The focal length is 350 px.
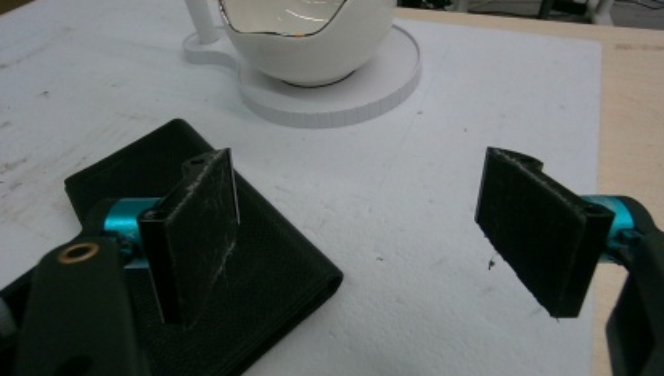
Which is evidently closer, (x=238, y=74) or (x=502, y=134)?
(x=502, y=134)

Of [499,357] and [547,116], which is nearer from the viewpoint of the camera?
[499,357]

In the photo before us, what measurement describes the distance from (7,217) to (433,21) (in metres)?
0.43

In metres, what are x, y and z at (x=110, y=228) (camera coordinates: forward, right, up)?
(0.080, -0.051, -0.009)

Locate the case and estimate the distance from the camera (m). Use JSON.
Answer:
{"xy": [254, 262], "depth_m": 0.180}

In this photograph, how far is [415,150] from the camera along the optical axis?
0.814 ft

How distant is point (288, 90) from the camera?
0.957ft

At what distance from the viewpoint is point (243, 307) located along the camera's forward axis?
0.17 metres

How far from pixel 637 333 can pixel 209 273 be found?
0.294 ft

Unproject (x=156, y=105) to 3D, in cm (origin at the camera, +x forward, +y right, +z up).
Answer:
(32.0, -16.2, 7.7)

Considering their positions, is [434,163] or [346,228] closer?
[346,228]

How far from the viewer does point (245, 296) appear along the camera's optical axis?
6.63 inches

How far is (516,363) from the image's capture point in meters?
0.15

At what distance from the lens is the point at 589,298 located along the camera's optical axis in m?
0.17

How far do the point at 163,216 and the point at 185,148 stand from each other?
0.617 ft

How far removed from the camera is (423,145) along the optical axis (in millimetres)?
251

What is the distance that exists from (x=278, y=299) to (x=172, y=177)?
0.380 ft

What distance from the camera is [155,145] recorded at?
250mm
